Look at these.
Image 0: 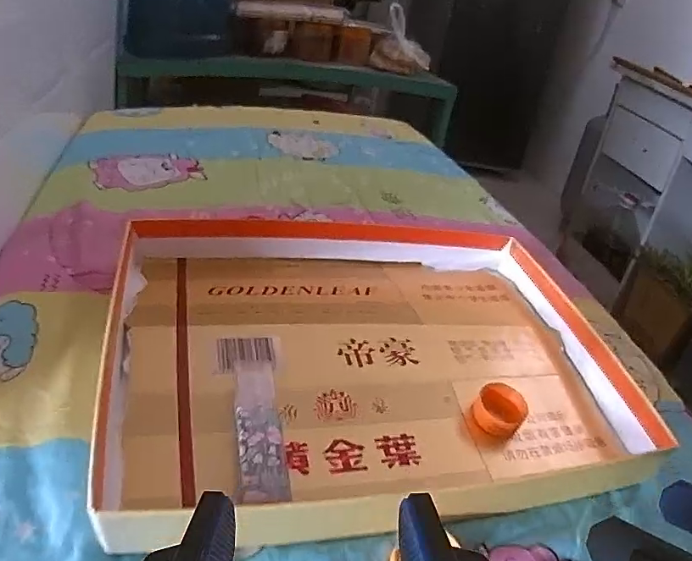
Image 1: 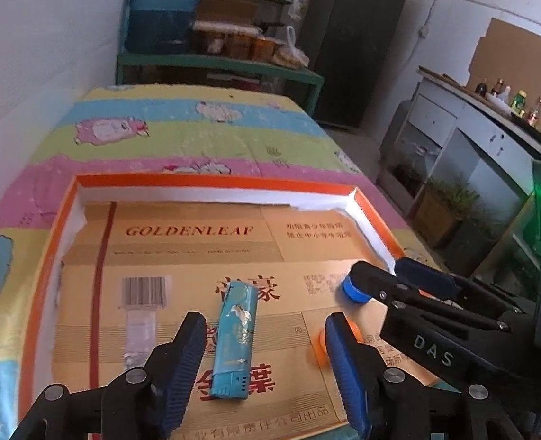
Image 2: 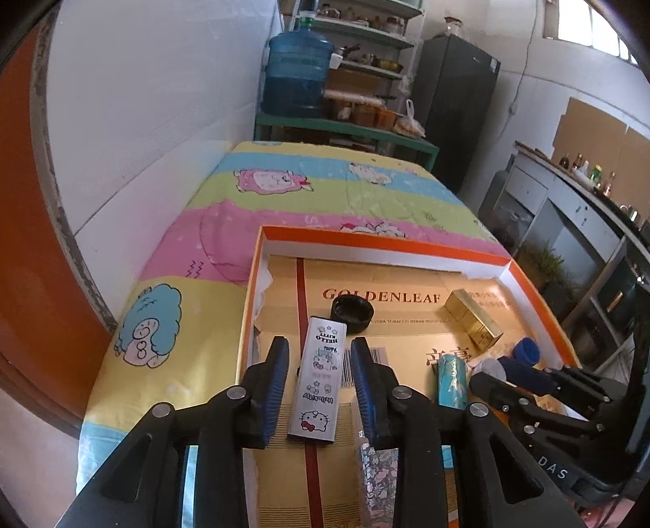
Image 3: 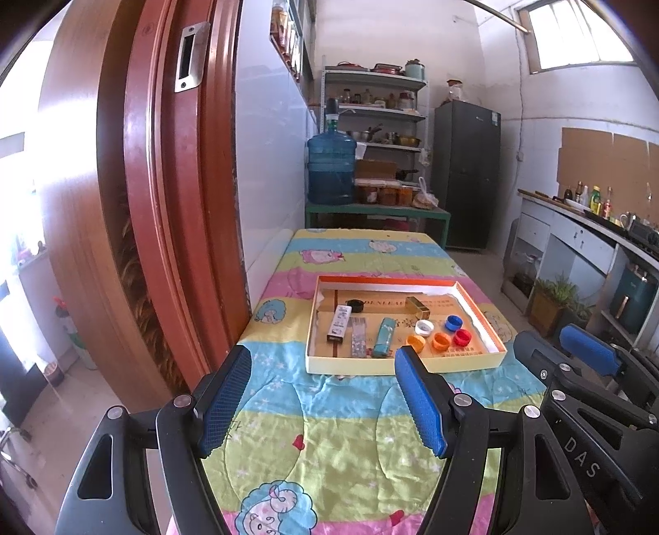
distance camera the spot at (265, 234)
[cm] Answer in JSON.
{"result_cm": 52.4}
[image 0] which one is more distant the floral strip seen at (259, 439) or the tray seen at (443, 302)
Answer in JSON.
{"result": "tray"}
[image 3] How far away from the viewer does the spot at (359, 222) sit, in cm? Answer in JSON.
{"result_cm": 203.3}
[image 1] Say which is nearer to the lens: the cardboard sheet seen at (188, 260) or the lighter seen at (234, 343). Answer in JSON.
{"result": "lighter"}
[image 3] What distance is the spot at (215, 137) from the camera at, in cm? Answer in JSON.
{"result_cm": 25.9}
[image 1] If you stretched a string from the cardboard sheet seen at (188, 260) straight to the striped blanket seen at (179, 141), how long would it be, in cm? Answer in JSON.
{"result_cm": 22.5}
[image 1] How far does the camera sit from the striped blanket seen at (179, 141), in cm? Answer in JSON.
{"result_cm": 38.3}
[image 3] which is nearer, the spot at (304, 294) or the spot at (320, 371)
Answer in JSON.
{"result": "spot at (320, 371)"}
